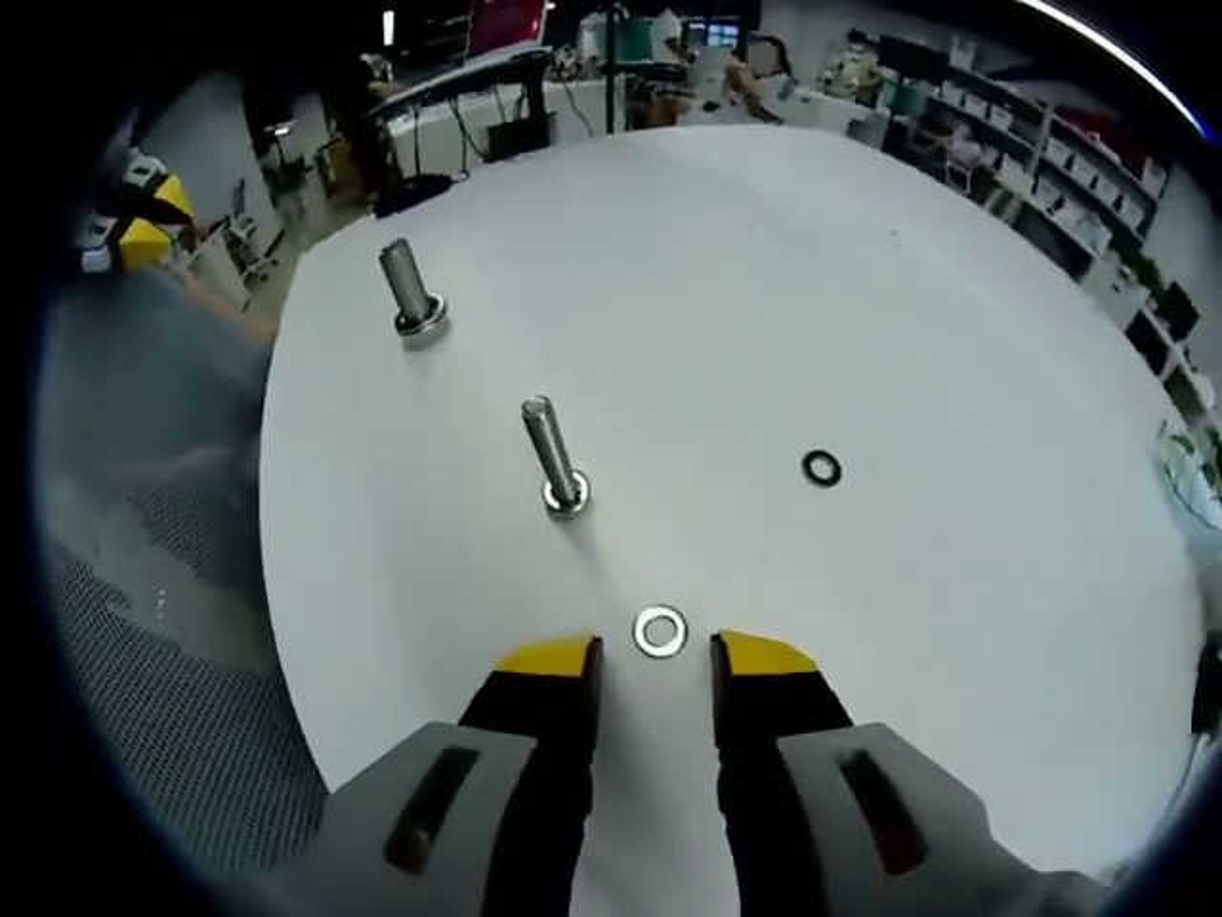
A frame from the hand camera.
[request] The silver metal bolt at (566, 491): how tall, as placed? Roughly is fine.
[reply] 6cm
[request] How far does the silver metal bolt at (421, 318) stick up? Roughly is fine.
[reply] 7cm
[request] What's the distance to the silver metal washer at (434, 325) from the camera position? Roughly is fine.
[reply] 22cm
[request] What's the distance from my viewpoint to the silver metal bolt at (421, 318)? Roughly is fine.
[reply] 21cm
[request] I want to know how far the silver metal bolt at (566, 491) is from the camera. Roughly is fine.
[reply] 15cm
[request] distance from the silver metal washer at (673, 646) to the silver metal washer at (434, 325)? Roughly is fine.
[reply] 22cm
